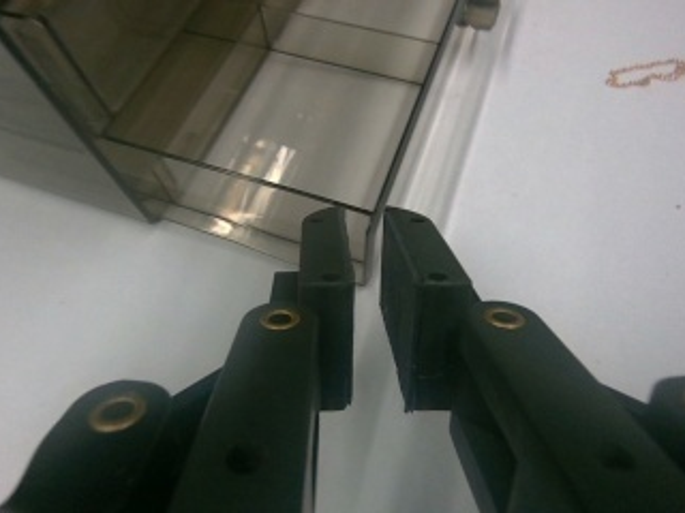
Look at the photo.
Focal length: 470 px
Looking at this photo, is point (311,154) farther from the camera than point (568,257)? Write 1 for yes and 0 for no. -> 1
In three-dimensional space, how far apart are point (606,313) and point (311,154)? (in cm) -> 10.0 centimeters.
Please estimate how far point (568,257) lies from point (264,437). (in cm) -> 11.1 centimeters.
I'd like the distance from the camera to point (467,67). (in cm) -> 17.0 centimeters.
